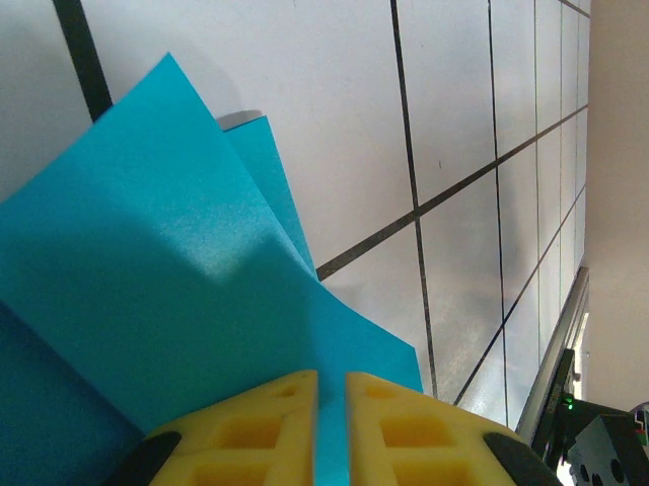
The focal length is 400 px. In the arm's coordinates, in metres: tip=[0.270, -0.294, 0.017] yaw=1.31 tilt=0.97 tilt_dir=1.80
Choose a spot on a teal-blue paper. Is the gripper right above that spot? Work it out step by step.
Teal-blue paper: pixel (149, 262)
Spot straight below the gripper: (324, 389)
Error right in the picture ≈ -0.039 m
Error up in the picture ≈ 0.033 m
Picture right, in the arm's axes = (cos(yaw), sin(yaw)) = (cos(1.31), sin(1.31)) = (0.258, 0.966)
Picture up, in the arm's axes = (-sin(yaw), cos(yaw)) = (-0.966, 0.258)
Move = error right × picture right + error up × picture up = -0.039 × (0.258, 0.966) + 0.033 × (-0.966, 0.258) = (-0.042, -0.029) m
Goal = tip + move = (0.270, -0.294) + (-0.042, -0.029) = (0.228, -0.323) m
Distance to move = √((-0.042)² + (-0.029)²) = 0.051 m
Lined up (within 0.02 m)? 0.051 ≥ 0.02, so no
